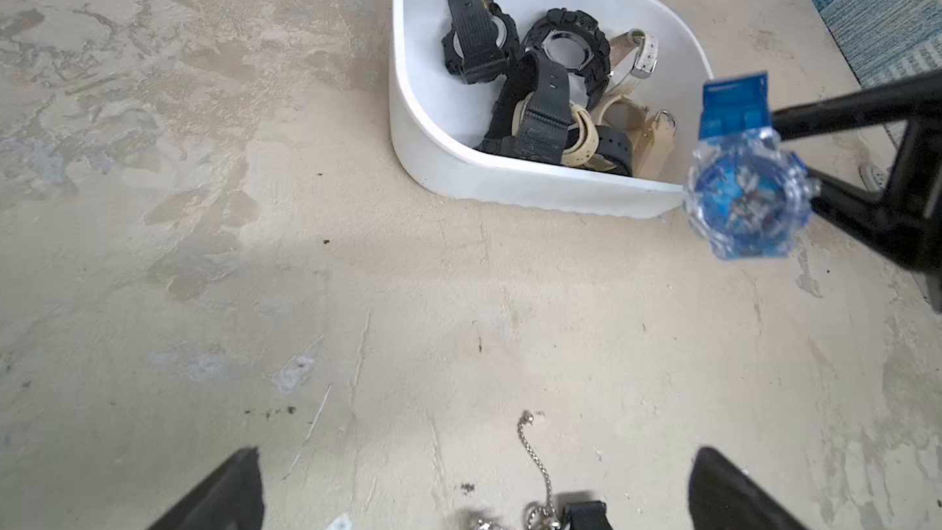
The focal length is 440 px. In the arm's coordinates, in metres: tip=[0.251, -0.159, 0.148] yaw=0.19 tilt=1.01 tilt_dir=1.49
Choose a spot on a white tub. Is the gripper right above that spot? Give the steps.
White tub: at (436, 138)
Where the gripper would land: (368, 464)
Gap right in the picture ≈ 0.004 m
Gap up in the picture ≈ 0.128 m
Picture right, in the arm's axes = (cos(yaw), sin(yaw)) = (cos(0.19), sin(0.19)) = (0.982, 0.189)
Picture up, in the arm's axes = (-sin(yaw), cos(yaw)) = (-0.189, 0.982)
Move = gap right * picture right + gap up * picture up = 0.004 * (0.982, 0.189) + 0.128 * (-0.189, 0.982) = (-0.020, 0.126) m
Target = tip + move = (0.251, -0.159) + (-0.020, 0.126) = (0.231, -0.033) m
Distance to move = sqrt((-0.020)^2 + 0.126^2) = 0.128 m
Lined up (within 0.02 m)? 0.128 >= 0.02, so no
